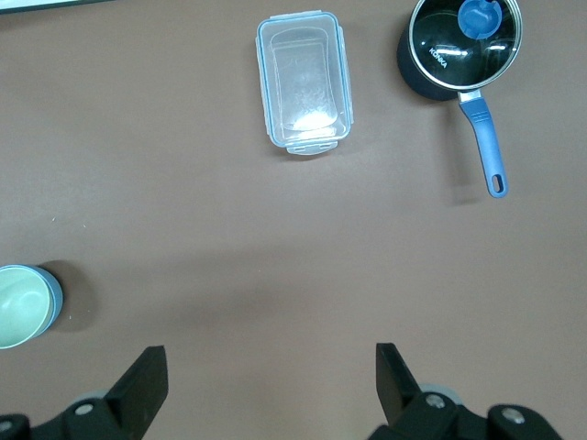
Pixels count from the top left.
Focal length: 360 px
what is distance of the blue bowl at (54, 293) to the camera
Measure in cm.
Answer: 61.4 centimeters
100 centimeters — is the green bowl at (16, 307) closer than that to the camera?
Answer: Yes
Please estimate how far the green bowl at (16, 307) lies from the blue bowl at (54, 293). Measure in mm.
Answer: 91 millimeters
